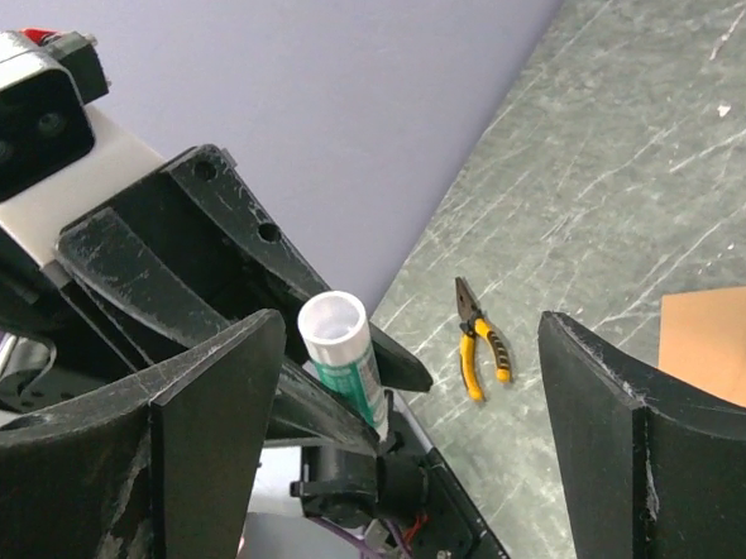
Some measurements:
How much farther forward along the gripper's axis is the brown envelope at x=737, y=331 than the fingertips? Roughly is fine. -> Estimated 13 centimetres.
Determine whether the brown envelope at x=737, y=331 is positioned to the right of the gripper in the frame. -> Yes.
